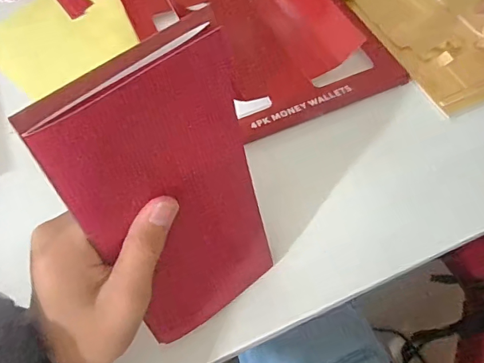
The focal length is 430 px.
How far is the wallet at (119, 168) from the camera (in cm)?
22.0
